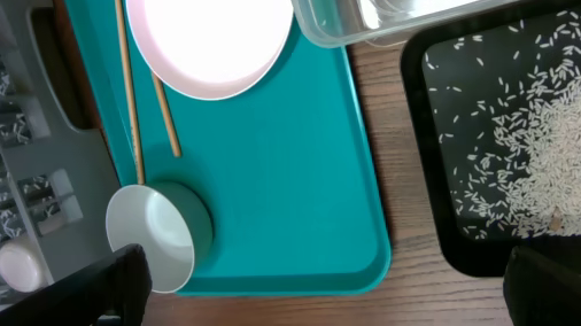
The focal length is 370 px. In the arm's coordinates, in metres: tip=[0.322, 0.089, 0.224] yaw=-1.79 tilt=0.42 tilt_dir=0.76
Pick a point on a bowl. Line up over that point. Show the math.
Bowl: pixel (159, 218)
Spot straight below the gripper: (422, 120)
Error right in the image ≈ -0.292 m
Error up in the image ≈ -0.139 m
Image right, in the arm's axes = (cos(yaw), sin(yaw)) = (cos(-1.79), sin(-1.79)) = (-0.217, -0.976)
Image up, in the arm's axes = (-sin(yaw), cos(yaw)) = (0.976, -0.217)
Move = error right × image right + error up × image up = -0.292 × (-0.217, -0.976) + (-0.139) × (0.976, -0.217) = (-0.072, 0.315) m
New position = tip + move = (0.322, 0.089) + (-0.072, 0.315) = (0.250, 0.404) m
Length of the move = √((-0.072)² + 0.315²) = 0.323 m
Lined up already (within 0.02 m)? 0.323 ≥ 0.02, so no
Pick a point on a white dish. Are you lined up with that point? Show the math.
White dish: pixel (209, 8)
Spot straight below the gripper: (422, 120)
Error right in the image ≈ -0.203 m
Error up in the image ≈ 0.093 m
Image right, in the arm's axes = (cos(yaw), sin(yaw)) = (cos(-1.79), sin(-1.79)) = (-0.217, -0.976)
Image up, in the arm's axes = (-sin(yaw), cos(yaw)) = (0.976, -0.217)
Move = error right × image right + error up × image up = -0.203 × (-0.217, -0.976) + 0.093 × (0.976, -0.217) = (0.135, 0.178) m
New position = tip + move = (0.322, 0.089) + (0.135, 0.178) = (0.457, 0.267) m
Length of the move = √(0.135² + 0.178²) = 0.223 m
Lined up (within 0.02 m)? 0.223 ≥ 0.02, so no
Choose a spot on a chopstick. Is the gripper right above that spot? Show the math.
Chopstick: pixel (161, 102)
Spot straight below the gripper: (422, 120)
Error right in the image ≈ -0.273 m
Error up in the image ≈ -0.001 m
Image right, in the arm's axes = (cos(yaw), sin(yaw)) = (cos(-1.79), sin(-1.79)) = (-0.217, -0.976)
Image up, in the arm's axes = (-sin(yaw), cos(yaw)) = (0.976, -0.217)
Move = error right × image right + error up × image up = -0.273 × (-0.217, -0.976) + (-0.001) × (0.976, -0.217) = (0.058, 0.267) m
New position = tip + move = (0.322, 0.089) + (0.058, 0.267) = (0.380, 0.356) m
Length of the move = √(0.058² + 0.267²) = 0.273 m
Lined up (within 0.02 m)? 0.273 ≥ 0.02, so no
